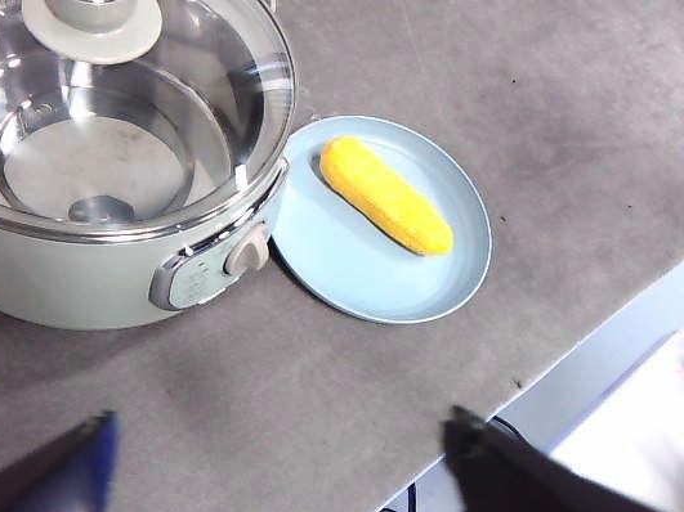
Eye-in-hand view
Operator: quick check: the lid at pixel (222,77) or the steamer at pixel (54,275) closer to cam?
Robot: steamer
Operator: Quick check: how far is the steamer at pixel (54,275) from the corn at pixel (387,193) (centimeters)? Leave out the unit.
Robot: 27.8
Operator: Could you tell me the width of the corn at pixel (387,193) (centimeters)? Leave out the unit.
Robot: 4.6
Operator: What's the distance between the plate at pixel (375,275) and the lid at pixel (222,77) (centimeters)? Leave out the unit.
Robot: 19.1
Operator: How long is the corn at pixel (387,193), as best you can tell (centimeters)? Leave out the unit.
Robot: 13.9
